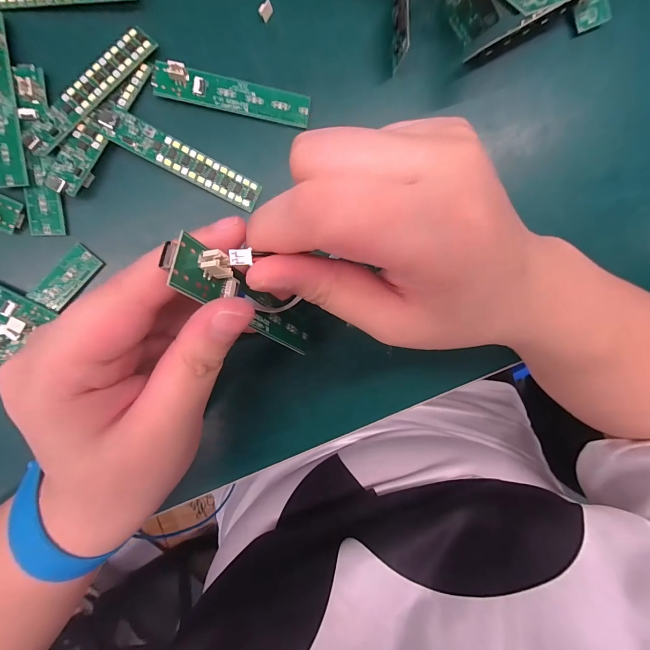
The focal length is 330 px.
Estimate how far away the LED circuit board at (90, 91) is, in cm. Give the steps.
Edges: (28, 150), (148, 35)
Physical size ≈ 8.5 cm
Size in pixels = sqrt((148 - 28)^2 + (150 - 35)^2) = 166 px
Depth = focal length * physical size / size in pixels = 330 * 8.5 / 166 = 16.9 cm
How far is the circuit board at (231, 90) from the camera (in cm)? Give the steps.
Edges: (152, 76), (309, 111)
Physical size ≈ 8.8 cm
Size in pixels = sqrt((309 - 152)^2 + (111 - 76)^2) = 161 px
Depth = focal length * physical size / size in pixels = 330 * 8.8 / 161 = 18.0 cm
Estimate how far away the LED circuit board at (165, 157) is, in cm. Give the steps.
Edges: (93, 112), (256, 201)
Physical size ≈ 10.1 cm
Size in pixels = sqrt((256 - 93)^2 + (201 - 112)^2) = 186 px
Depth = focal length * physical size / size in pixels = 330 * 10.1 / 186 = 17.9 cm
